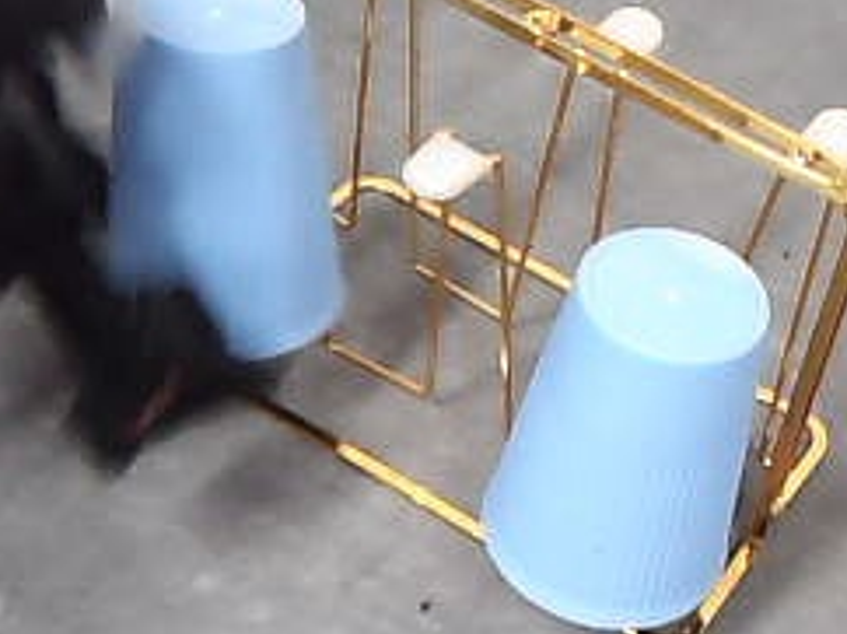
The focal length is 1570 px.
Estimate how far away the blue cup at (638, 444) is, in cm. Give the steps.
Actual span ~ 12.5 cm
Opposite edges: (570, 617), (718, 246)
Span in the image = sqrt((718 - 570)**2 + (617 - 246)**2) = 399 px
Distance from the camera = focal length * actual span / span in the image = 1570 * 12.5 / 399 = 49.2 cm
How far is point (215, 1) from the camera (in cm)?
46.0
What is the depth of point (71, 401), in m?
0.567
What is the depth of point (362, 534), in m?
0.553
